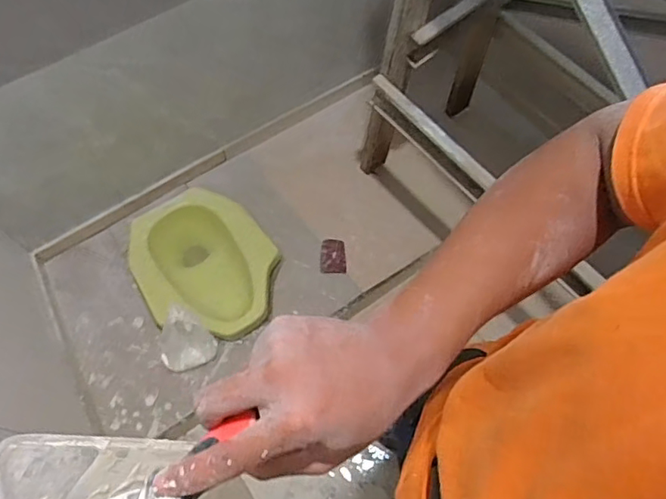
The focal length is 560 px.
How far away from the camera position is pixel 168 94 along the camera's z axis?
53.78 inches

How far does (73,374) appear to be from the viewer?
133.7 cm

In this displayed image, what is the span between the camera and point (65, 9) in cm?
116.1

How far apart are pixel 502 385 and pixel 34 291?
1.332 meters

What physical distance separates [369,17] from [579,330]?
4.621 feet

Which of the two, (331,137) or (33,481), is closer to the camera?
(33,481)

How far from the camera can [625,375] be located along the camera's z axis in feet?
0.878

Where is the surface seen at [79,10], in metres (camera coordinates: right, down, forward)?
(-0.539, -0.509, 1.183)

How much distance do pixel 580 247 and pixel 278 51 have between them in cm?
124.2

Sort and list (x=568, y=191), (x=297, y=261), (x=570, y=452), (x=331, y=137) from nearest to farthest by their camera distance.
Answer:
(x=570, y=452)
(x=568, y=191)
(x=297, y=261)
(x=331, y=137)

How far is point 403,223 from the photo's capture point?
61.37 inches

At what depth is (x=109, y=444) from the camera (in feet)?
1.157

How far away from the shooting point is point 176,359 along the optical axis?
1.347 m

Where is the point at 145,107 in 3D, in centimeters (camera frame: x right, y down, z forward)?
(-45.9, -34.8, 136.1)

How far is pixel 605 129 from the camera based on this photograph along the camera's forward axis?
392 millimetres

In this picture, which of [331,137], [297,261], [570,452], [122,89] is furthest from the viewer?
[331,137]

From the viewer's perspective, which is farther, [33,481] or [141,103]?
[141,103]

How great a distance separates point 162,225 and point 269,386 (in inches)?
55.19

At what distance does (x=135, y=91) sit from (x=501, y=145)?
115.4cm

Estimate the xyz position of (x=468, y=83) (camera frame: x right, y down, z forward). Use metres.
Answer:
(0.405, -0.499, 1.666)

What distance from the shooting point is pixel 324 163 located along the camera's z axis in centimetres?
162.2

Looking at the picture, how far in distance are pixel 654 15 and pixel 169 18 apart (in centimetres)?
99.5
